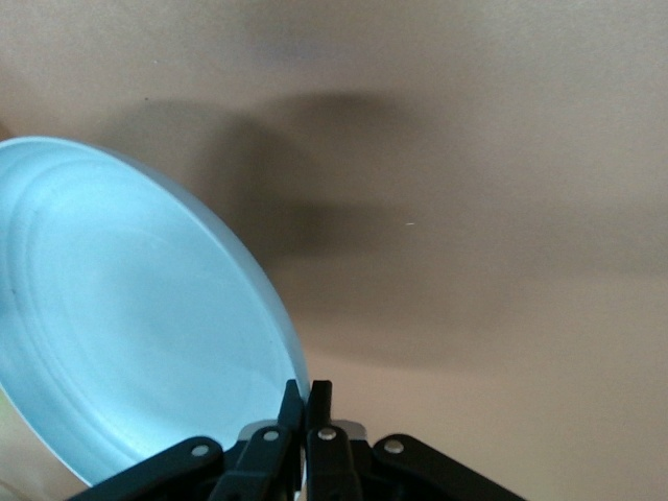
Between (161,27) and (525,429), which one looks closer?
(161,27)

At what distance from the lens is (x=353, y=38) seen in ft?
0.661

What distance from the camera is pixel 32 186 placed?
0.172 m

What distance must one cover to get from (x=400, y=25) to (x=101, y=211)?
16.2 centimetres

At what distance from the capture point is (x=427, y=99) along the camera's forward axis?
209 millimetres

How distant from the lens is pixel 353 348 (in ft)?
1.058

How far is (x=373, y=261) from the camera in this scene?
27.2 cm

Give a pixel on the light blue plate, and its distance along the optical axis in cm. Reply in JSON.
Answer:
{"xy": [125, 312], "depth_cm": 20.1}

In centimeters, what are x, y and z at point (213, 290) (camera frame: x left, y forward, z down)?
(5.2, 17.0, 1.6)

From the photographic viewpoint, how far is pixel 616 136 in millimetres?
198

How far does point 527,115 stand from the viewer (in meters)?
0.202

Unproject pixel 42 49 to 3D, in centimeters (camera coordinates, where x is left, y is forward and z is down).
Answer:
(17.9, 24.4, -12.3)

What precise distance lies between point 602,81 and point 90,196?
0.236 metres

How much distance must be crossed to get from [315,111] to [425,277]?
0.415 feet

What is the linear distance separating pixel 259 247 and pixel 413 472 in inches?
8.34

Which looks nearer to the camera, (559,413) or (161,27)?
(161,27)

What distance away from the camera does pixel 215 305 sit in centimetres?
17.4

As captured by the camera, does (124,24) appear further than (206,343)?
Yes
